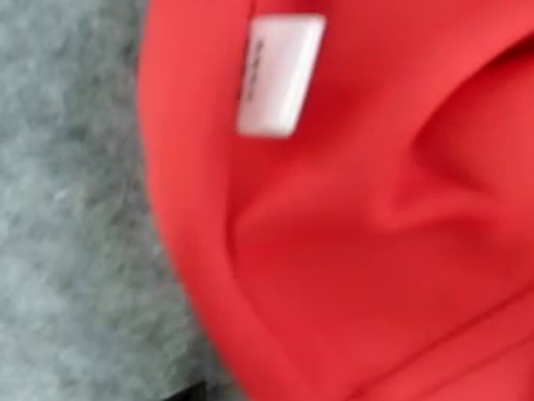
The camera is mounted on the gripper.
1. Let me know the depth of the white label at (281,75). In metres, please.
0.104 m
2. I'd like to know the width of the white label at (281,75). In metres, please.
0.011 m
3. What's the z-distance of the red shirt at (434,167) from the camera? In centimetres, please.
10.7 cm
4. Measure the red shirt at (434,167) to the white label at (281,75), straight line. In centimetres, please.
2.8 cm
